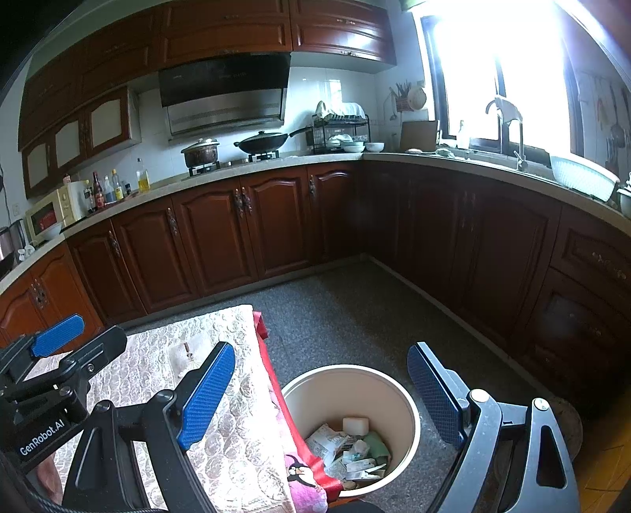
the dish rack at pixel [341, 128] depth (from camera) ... 172 cm.
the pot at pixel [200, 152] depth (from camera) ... 120 cm.
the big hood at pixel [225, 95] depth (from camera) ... 126 cm.
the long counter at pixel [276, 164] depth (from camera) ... 126 cm.
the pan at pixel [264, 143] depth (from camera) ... 135 cm.
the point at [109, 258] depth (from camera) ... 104 cm.
